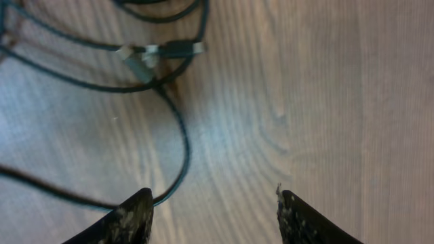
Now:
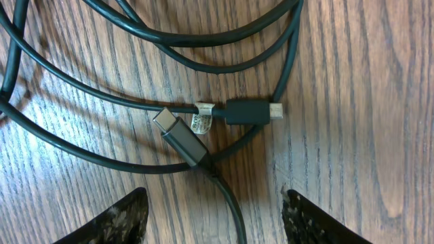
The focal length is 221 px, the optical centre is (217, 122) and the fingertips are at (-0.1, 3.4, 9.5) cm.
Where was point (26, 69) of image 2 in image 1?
[8, 22]
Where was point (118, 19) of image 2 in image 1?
out of view
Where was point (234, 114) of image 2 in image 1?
[170, 50]
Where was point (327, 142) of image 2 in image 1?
[234, 71]
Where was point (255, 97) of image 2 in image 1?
[184, 40]
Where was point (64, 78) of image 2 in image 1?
[43, 28]
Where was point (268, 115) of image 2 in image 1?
[193, 51]
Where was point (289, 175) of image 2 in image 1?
[212, 95]
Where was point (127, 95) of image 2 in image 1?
[93, 41]
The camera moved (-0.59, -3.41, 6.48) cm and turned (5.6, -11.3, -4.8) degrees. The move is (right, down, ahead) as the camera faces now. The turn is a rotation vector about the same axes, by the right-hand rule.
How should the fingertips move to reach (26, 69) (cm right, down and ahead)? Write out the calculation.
Same point in image 1: (8, 22)
Lens distortion: small
With the camera's turn undone = (8, 22) rotated by (-5.6, 11.3, 4.8) degrees = (90, 46)
Disparity in x = 90 − 26 = 64 px
Pixels from centre = 90 − 217 = -127 px
Depth = (focal length × move right − pixels from centre × move ahead) / disparity = (221 × (-0.59) − (-127) × 6.48) / 64 = (-130.39 − (-822.96)) / 64 = 692.57 / 64 = 10.8 cm
Right of the camera ≈ -9.5 cm
Down from the camera ≈ -2.6 cm
Offset = (right, down, depth) − fingertips = (-9.5, -2.6, 10.8) − (-0.1, 3.4, 9.5) = (-9.4, -6.0, 1.3) cm
Between the fingers? no
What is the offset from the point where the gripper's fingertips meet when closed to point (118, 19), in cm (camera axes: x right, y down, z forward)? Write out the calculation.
Same point in image 1: out of view, so can't triangulate
Depth ≈ 9.0 cm
Right of the camera = (x − centre x) × depth / focal length = (118 − 217) × 9.0 / 221 = -4.0 cm
Down from the camera = (y − centre y) × depth / focal length = (19 − 122) × 9.0 / 221 = -4.2 cm
Offset = (right, down, depth) − fingertips = (-4.0, -4.2, 9.0) − (-0.1, 3.4, 9.5) = (-3.9, -7.6, -0.5) cm
Between the fingers? no
